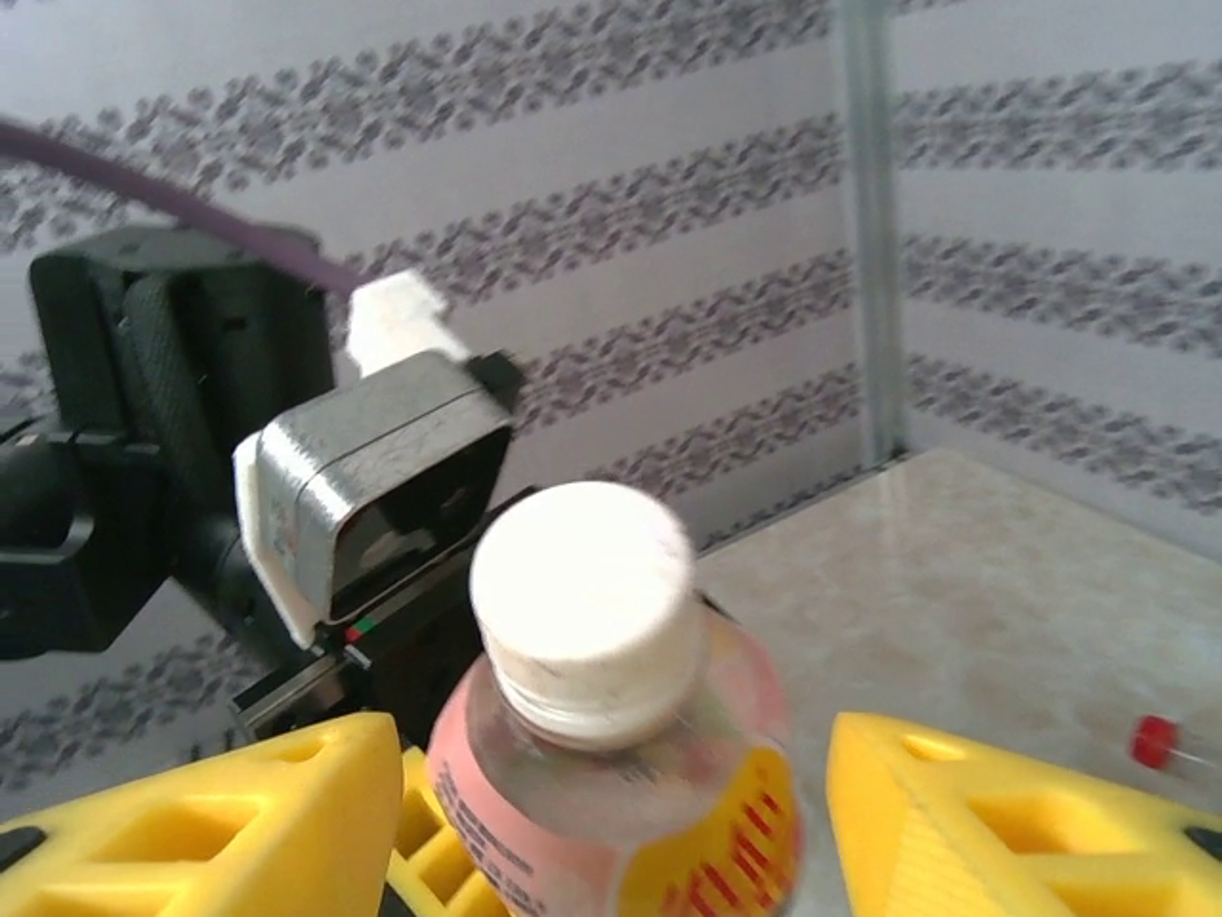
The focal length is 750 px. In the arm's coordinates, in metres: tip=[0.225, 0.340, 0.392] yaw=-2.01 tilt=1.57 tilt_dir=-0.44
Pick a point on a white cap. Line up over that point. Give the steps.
White cap: pixel (592, 621)
Going straight down, the gripper lands at: (616, 750)
Error right in the image ≈ 0.001 m
Error up in the image ≈ 0.006 m
Image right, in the arm's axes = (cos(yaw), sin(yaw)) = (cos(-2.01), sin(-2.01)) = (-0.425, -0.905)
Image up, in the arm's axes = (-sin(yaw), cos(yaw)) = (0.905, -0.425)
Move = error right * image right + error up * image up = 0.001 * (-0.425, -0.905) + 0.006 * (0.905, -0.425) = (0.005, -0.003) m
Goal = tip + move = (0.225, 0.340) + (0.005, -0.003) = (0.230, 0.337) m
Length of the move = sqrt(0.005^2 + (-0.003)^2) = 0.006 m
Lined up before the move (within 0.02 m)? 0.006 < 0.02, so yes
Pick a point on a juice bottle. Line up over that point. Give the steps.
Juice bottle: pixel (608, 765)
Going straight down, the gripper lands at: (616, 750)
Error right in the image ≈ -0.004 m
Error up in the image ≈ 0.011 m
Image right, in the arm's axes = (cos(yaw), sin(yaw)) = (cos(-2.01), sin(-2.01)) = (-0.425, -0.905)
Image up, in the arm's axes = (-sin(yaw), cos(yaw)) = (0.905, -0.425)
Move = error right * image right + error up * image up = -0.004 * (-0.425, -0.905) + 0.011 * (0.905, -0.425) = (0.012, -0.001) m
Goal = tip + move = (0.225, 0.340) + (0.012, -0.001) = (0.237, 0.339) m
Length of the move = sqrt(0.012^2 + (-0.001)^2) = 0.012 m
Lined up before the move (within 0.02 m)? 0.012 < 0.02, so yes
